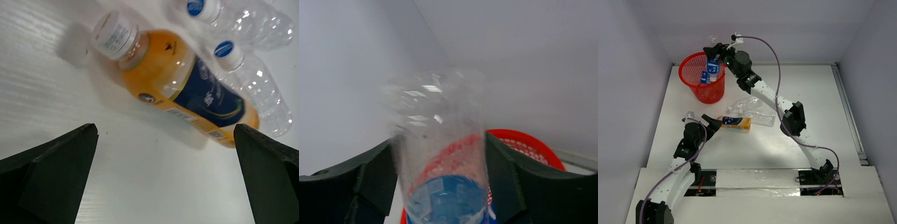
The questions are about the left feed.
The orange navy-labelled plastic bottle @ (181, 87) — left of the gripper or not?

No.

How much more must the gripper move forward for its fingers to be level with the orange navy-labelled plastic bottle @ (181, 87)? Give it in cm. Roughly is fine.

About 4 centimetres, forward only.

